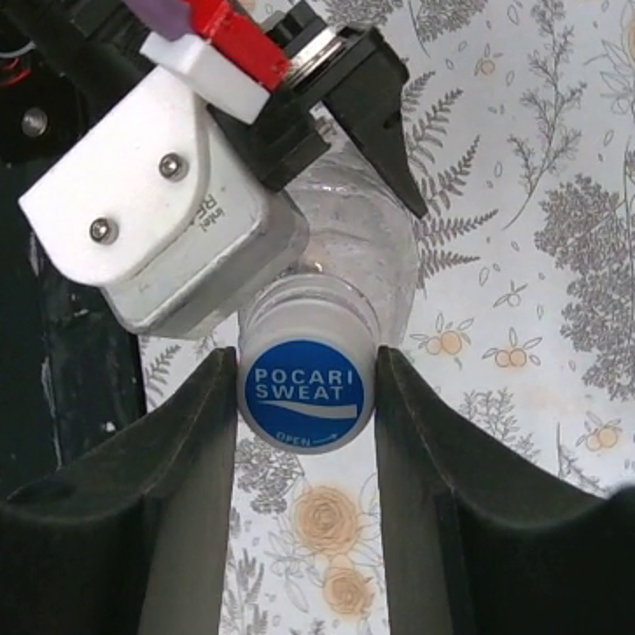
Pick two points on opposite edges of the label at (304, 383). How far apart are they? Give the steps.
Actual size ~ 2.1 cm
Opposite edges: (304, 341), (304, 448)
Size in the image = 448 - 341 = 107 px
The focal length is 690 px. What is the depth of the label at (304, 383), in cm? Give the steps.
Distance from the camera = focal length * actual size / size in the image = 690 * 2.1 / 107 = 13.5 cm
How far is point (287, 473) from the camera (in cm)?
41.1
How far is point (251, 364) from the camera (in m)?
0.13
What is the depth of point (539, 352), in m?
0.37
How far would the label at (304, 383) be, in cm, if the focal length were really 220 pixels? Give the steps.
Distance from the camera = focal length * actual size / size in the image = 220 * 2.1 / 107 = 4.3 cm
